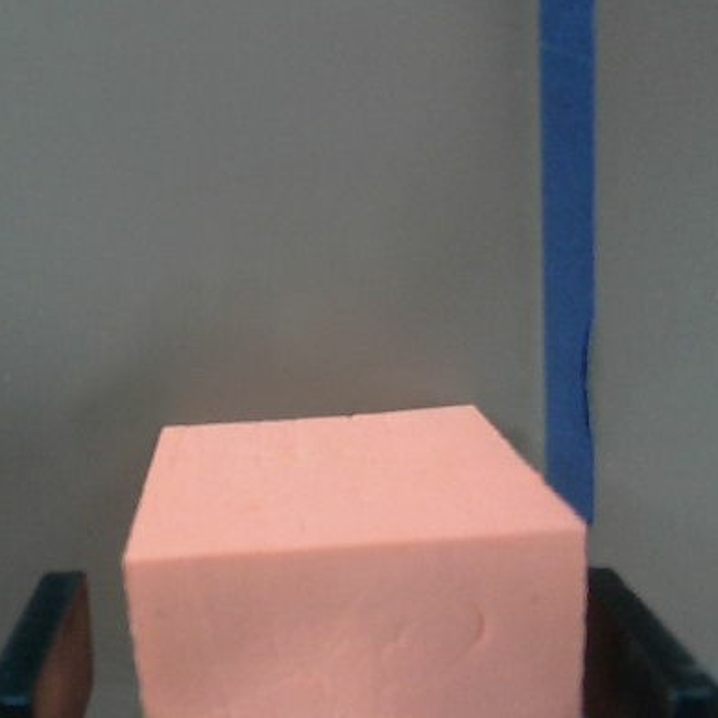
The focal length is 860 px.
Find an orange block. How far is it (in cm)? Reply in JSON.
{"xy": [357, 587], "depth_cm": 11.7}
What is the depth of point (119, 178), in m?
0.160
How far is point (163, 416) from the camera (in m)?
0.171
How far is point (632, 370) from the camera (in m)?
0.172
